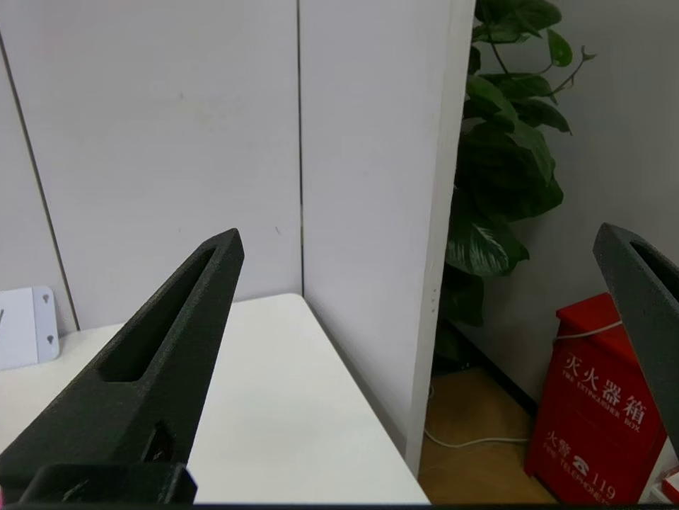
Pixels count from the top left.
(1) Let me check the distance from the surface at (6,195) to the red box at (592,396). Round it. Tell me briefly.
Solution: Estimated: 126 cm.
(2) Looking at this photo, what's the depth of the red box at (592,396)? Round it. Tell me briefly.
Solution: 110 cm.
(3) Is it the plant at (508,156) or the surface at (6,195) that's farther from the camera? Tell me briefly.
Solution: Probably the plant at (508,156).
